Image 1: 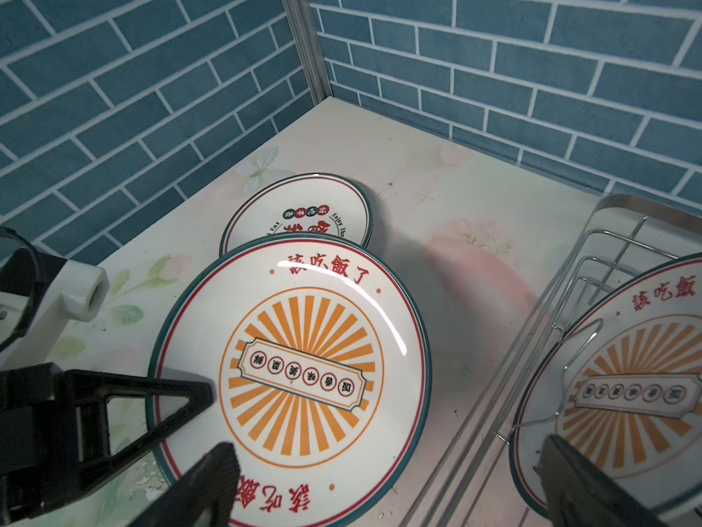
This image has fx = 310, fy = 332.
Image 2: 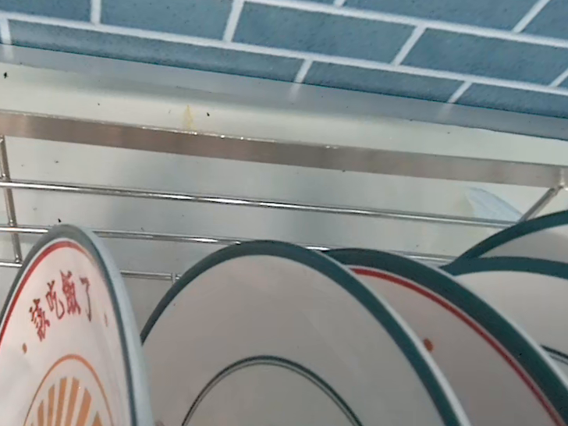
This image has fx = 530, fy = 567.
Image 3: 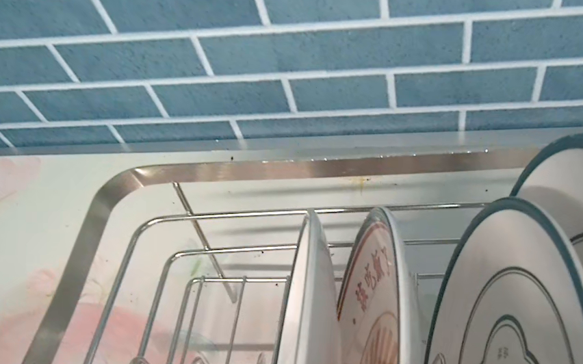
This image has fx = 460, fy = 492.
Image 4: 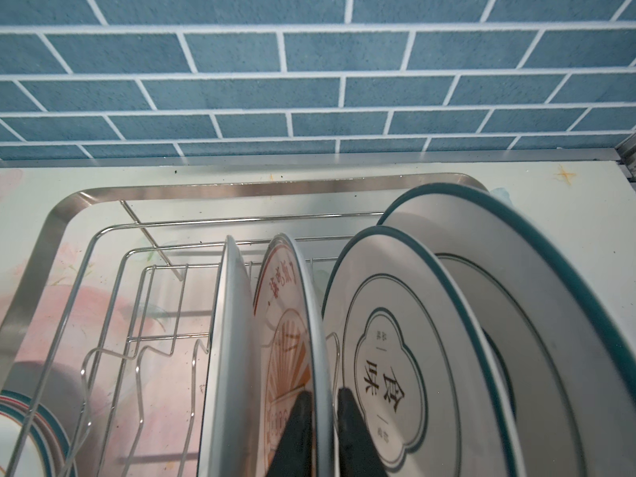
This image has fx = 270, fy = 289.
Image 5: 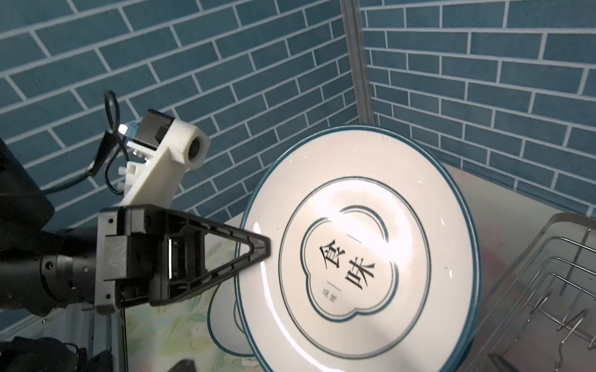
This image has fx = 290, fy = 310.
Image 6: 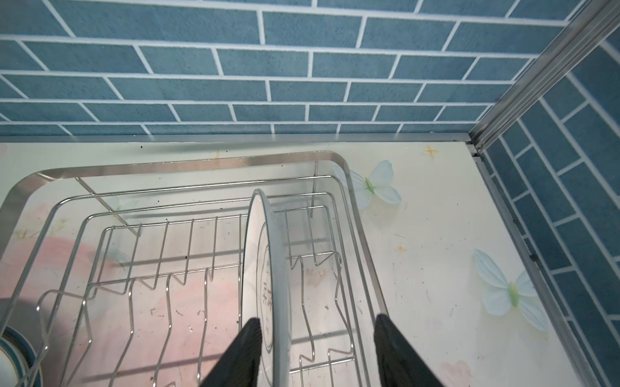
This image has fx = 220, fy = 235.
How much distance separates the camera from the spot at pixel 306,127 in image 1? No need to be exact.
The range from the camera to the spot at pixel 306,127 in image 1 is 61cm.

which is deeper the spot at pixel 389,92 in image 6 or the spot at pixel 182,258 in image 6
Out of the spot at pixel 389,92 in image 6 and the spot at pixel 182,258 in image 6, the one further from the camera is the spot at pixel 389,92 in image 6.

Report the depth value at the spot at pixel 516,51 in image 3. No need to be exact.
Relative to the camera, the spot at pixel 516,51 in image 3 sits at a depth of 36cm.

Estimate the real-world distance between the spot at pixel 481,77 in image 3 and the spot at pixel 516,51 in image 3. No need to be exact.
The distance separating the spot at pixel 481,77 in image 3 and the spot at pixel 516,51 in image 3 is roughly 3cm.

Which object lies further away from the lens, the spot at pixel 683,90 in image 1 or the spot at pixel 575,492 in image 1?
Comparing the spot at pixel 575,492 in image 1 and the spot at pixel 683,90 in image 1, the more distant object is the spot at pixel 683,90 in image 1.

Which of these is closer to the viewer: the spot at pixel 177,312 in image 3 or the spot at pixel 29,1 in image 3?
When the spot at pixel 177,312 in image 3 and the spot at pixel 29,1 in image 3 are compared by distance to the camera, the closer is the spot at pixel 177,312 in image 3.

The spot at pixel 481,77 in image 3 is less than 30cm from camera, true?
no

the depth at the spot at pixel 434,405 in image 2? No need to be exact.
From the look of it, the spot at pixel 434,405 in image 2 is 12cm from the camera.

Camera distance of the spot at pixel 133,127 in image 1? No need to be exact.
The spot at pixel 133,127 in image 1 is at a depth of 51cm.

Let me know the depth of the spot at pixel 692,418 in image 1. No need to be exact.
The camera's distance to the spot at pixel 692,418 in image 1 comes out to 13cm.

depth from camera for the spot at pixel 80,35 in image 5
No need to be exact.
The camera's distance to the spot at pixel 80,35 in image 5 comes out to 54cm.

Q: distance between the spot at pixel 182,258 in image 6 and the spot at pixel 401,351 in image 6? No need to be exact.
The vector from the spot at pixel 182,258 in image 6 to the spot at pixel 401,351 in image 6 has a length of 29cm.

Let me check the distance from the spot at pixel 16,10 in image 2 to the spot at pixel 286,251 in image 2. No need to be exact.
Straight-line distance, the spot at pixel 16,10 in image 2 to the spot at pixel 286,251 in image 2: 28cm.

